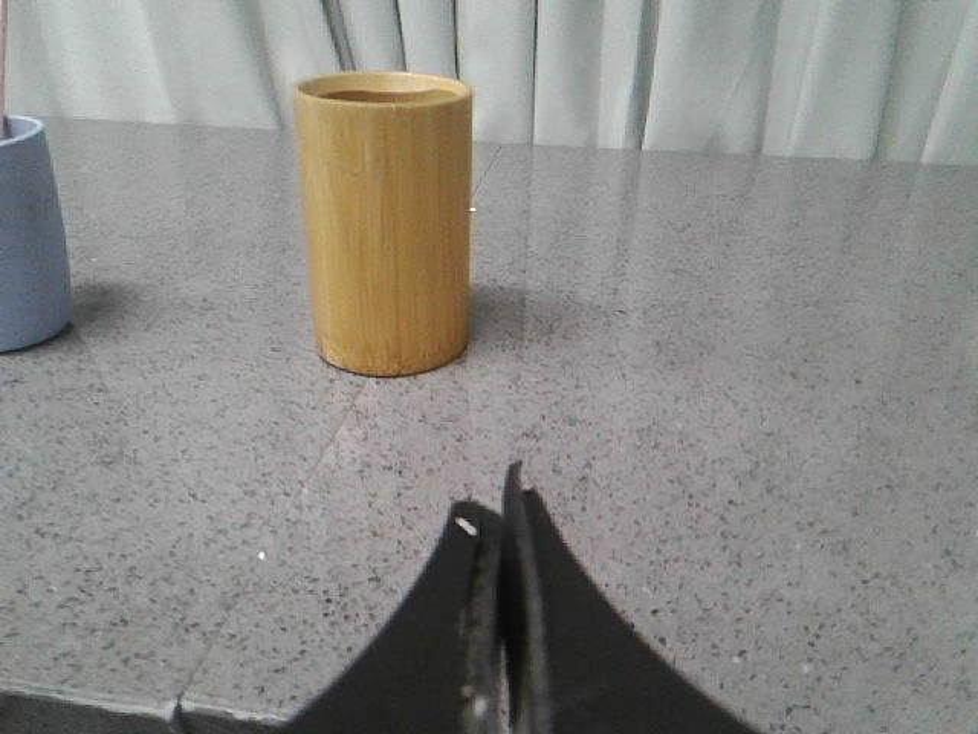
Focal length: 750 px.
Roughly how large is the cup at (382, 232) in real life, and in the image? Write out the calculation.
True size ≈ 14.9 cm
Opposite edges: (382, 72), (382, 375)
Apparent size = 375 - 72 = 303 px
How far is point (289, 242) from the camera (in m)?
0.525
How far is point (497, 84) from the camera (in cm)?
73.6
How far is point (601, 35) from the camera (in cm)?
70.5
